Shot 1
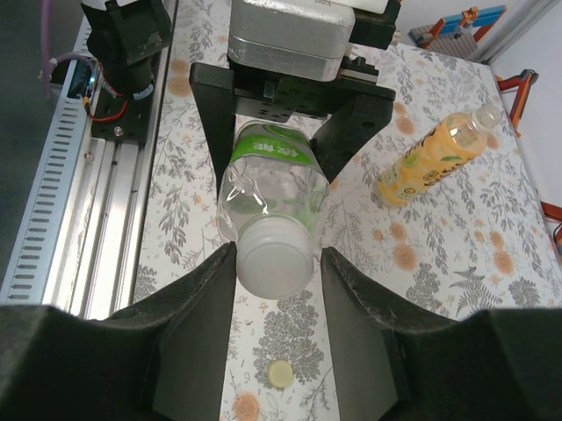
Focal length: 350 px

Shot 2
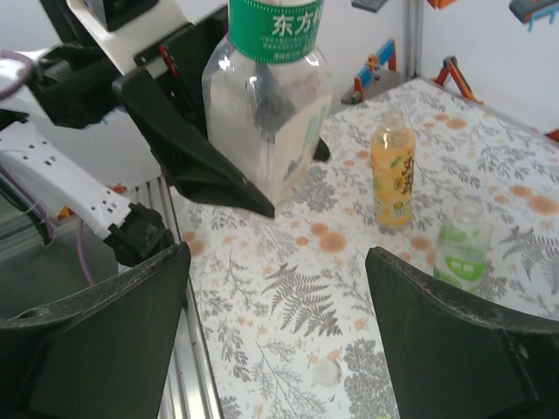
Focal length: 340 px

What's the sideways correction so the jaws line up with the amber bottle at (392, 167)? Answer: Right: 6.2 inches.
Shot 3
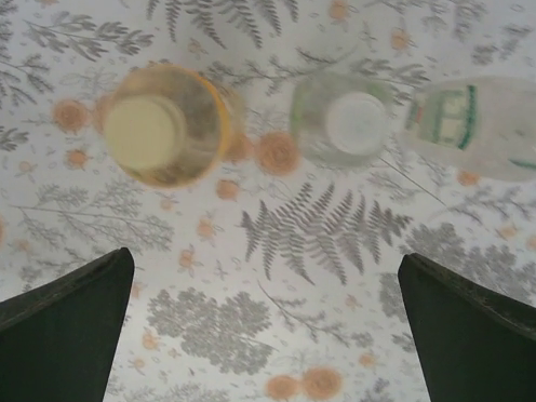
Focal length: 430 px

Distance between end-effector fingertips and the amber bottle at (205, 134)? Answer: About 3.0 inches.
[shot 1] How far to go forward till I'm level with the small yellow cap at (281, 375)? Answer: About 1.2 inches.
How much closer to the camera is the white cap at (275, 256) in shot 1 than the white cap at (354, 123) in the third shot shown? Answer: 3.2 inches.
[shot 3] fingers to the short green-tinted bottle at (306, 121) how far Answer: About 5.7 inches.
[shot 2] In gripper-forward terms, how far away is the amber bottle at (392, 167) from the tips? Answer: About 10.8 inches.
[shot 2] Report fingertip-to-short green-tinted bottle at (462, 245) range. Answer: About 13.0 inches.
